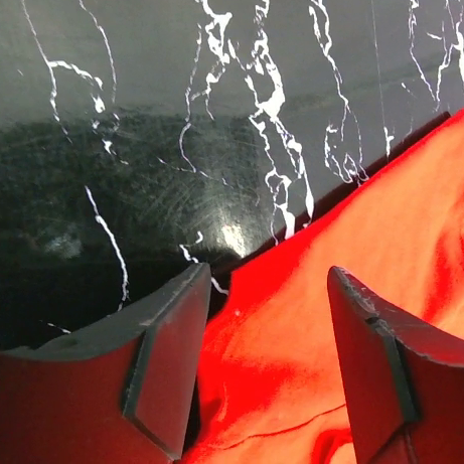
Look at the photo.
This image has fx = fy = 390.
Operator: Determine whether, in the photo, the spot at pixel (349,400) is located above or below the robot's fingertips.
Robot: Below.
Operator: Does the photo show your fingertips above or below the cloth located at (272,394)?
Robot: Above.
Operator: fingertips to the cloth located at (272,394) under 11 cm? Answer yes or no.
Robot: Yes.
